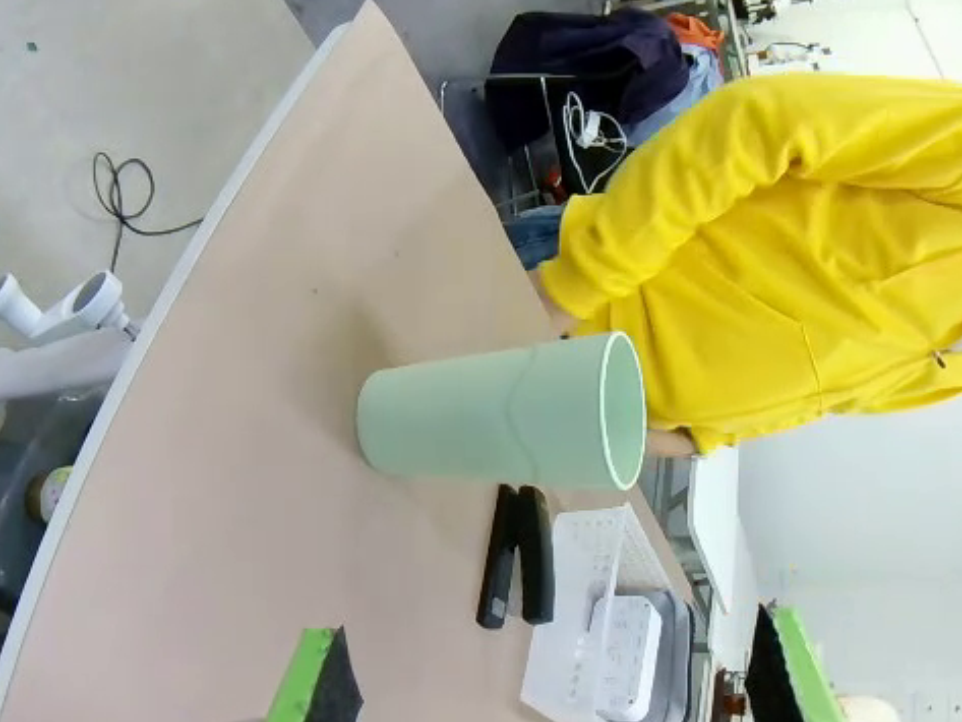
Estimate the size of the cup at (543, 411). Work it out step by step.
Real size ≈ 17.6 cm
Endpoints: (356, 411), (645, 411)
Size in the image = 645 - 356 = 289 px
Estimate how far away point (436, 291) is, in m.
0.538
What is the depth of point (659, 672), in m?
0.801
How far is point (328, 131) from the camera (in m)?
0.423
